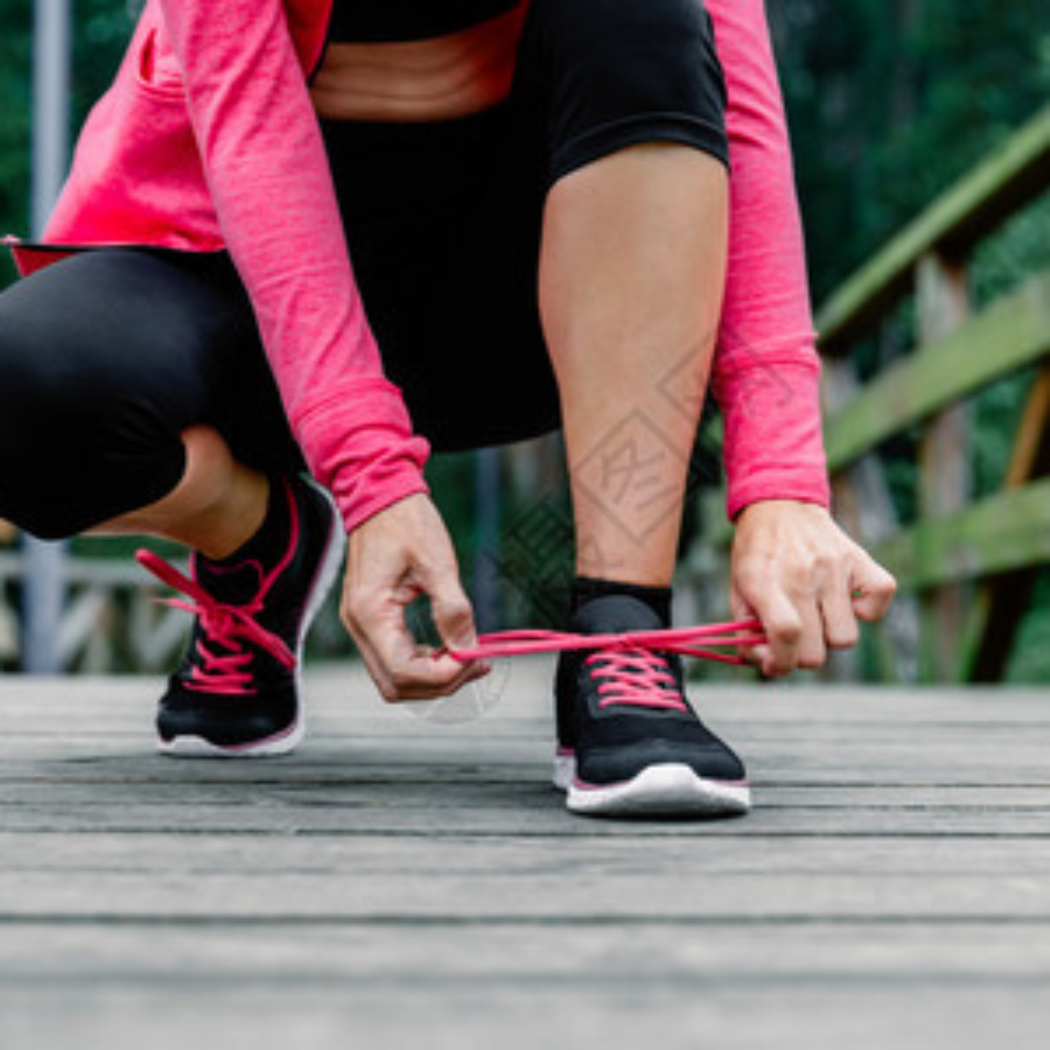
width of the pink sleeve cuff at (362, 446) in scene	0.07 m
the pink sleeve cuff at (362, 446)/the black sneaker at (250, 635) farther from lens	The black sneaker
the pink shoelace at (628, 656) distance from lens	1.61 m
